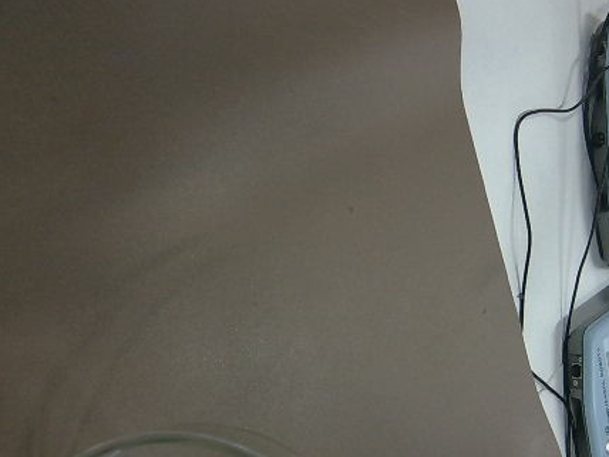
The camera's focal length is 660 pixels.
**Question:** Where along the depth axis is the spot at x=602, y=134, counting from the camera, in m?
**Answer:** 0.707 m

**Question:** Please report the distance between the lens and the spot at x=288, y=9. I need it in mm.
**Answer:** 289 mm

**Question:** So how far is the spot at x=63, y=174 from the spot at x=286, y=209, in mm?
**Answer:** 95 mm

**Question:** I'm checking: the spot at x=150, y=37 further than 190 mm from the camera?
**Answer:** yes

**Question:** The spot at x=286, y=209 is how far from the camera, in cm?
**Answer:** 28.0 cm

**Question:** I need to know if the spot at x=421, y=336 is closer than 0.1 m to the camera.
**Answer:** no

